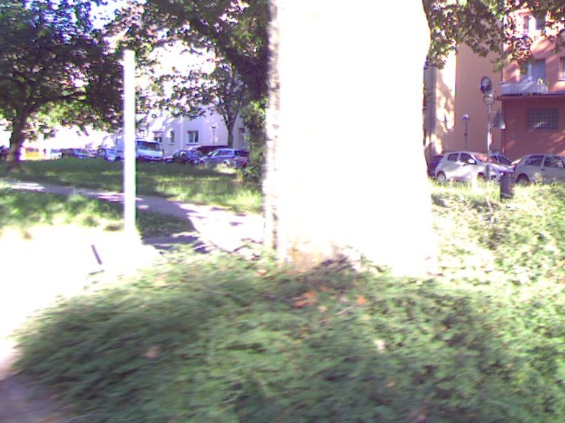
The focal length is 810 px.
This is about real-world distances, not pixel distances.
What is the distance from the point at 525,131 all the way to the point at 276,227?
43875 mm

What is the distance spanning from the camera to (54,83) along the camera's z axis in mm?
36412

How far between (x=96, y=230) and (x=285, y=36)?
804 centimetres

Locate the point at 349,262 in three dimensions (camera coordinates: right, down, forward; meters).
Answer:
(0.41, 0.29, 4.78)

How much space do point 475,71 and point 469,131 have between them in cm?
416

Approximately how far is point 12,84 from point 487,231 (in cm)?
3971

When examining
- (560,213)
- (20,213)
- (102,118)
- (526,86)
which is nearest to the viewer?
(560,213)

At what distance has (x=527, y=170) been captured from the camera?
29982 millimetres

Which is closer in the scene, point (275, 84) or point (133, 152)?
point (275, 84)

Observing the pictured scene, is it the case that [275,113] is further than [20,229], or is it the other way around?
[20,229]

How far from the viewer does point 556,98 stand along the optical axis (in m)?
44.5

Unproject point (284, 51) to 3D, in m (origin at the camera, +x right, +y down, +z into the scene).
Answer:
(0.02, -0.99, 5.20)

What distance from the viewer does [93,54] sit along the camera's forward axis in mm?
37721

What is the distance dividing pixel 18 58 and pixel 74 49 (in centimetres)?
568

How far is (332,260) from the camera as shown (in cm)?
489

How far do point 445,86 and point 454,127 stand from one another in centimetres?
279

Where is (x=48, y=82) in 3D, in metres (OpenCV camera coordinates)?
(-9.88, -5.39, 36.35)

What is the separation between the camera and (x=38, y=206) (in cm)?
1467

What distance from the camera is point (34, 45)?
128 feet

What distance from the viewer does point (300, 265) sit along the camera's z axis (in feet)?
16.5

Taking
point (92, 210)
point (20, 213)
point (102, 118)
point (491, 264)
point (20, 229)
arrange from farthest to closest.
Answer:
point (102, 118), point (92, 210), point (20, 213), point (20, 229), point (491, 264)

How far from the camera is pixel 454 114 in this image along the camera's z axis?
53.9 meters

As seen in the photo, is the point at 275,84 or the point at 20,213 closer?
the point at 275,84
